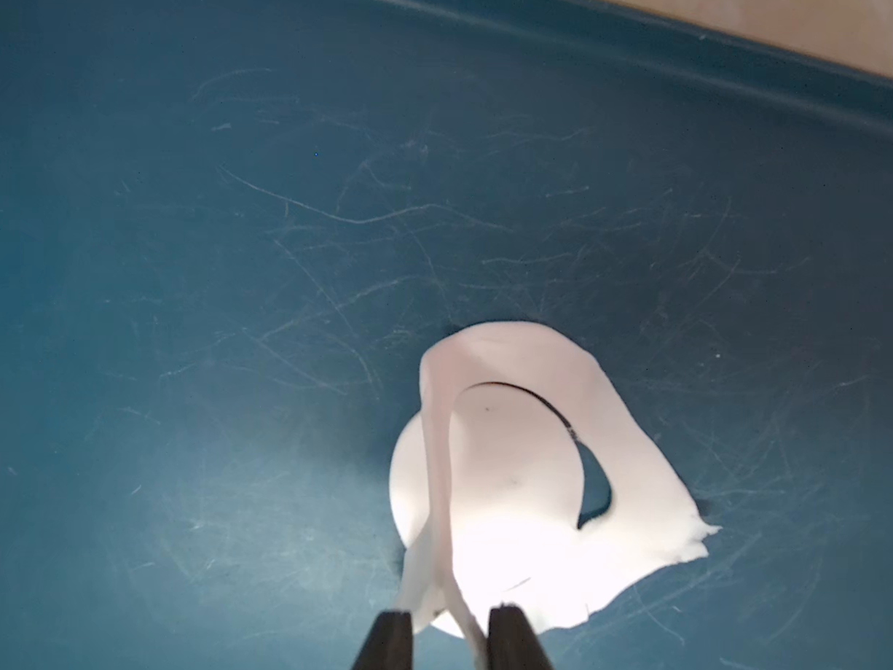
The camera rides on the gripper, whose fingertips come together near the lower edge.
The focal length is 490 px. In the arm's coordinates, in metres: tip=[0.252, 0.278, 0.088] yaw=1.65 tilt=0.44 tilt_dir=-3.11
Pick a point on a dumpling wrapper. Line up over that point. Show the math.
Dumpling wrapper: at (505, 483)
Where the gripper would land: (443, 530)
Offset right in the image ≈ 0.020 m
Offset up in the image ≈ 0.014 m
Image right, in the arm's axes = (cos(yaw), sin(yaw)) = (cos(1.65), sin(1.65)) = (-0.079, 0.997)
Image up, in the arm's axes = (-sin(yaw), cos(yaw)) = (-0.997, -0.079)
Move = offset right × image right + offset up × image up = 0.020 × (-0.079, 0.997) + 0.014 × (-0.997, -0.079) = (-0.016, 0.019) m
Goal = tip + move = (0.252, 0.278) + (-0.016, 0.019) = (0.236, 0.297) m
Length of the move = √((-0.016)² + 0.019²) = 0.025 m
Lined up before the move (within 0.02 m)? 0.025 ≥ 0.02, so no
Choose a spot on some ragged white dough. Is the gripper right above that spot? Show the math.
Ragged white dough: at (634, 483)
Where the gripper would land: (443, 530)
Offset right in the image ≈ 0.063 m
Offset up in the image ≈ 0.014 m
Image right, in the arm's axes = (cos(yaw), sin(yaw)) = (cos(1.65), sin(1.65)) = (-0.079, 0.997)
Image up, in the arm's axes = (-sin(yaw), cos(yaw)) = (-0.997, -0.079)
Move = offset right × image right + offset up × image up = 0.063 × (-0.079, 0.997) + 0.014 × (-0.997, -0.079) = (-0.019, 0.062) m
Goal = tip + move = (0.252, 0.278) + (-0.019, 0.062) = (0.233, 0.340) m
Length of the move = √((-0.019)² + 0.062²) = 0.065 m
Lined up (within 0.02 m)? 0.065 ≥ 0.02, so no
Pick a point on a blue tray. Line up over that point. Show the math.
Blue tray: at (120, 280)
Where the gripper would land: (443, 530)
Offset right in the image ≈ -0.102 m
Offset up in the image ≈ 0.074 m
Image right, in the arm's axes = (cos(yaw), sin(yaw)) = (cos(1.65), sin(1.65)) = (-0.079, 0.997)
Image up, in the arm's axes = (-sin(yaw), cos(yaw)) = (-0.997, -0.079)
Move = offset right × image right + offset up × image up = -0.102 × (-0.079, 0.997) + 0.074 × (-0.997, -0.079) = (-0.066, -0.108) m
Goal = tip + move = (0.252, 0.278) + (-0.066, -0.108) = (0.186, 0.170) m
Length of the move = √((-0.066)² + (-0.108)²) = 0.127 m
Lined up before the move (within 0.02 m)? 0.127 ≥ 0.02, so no
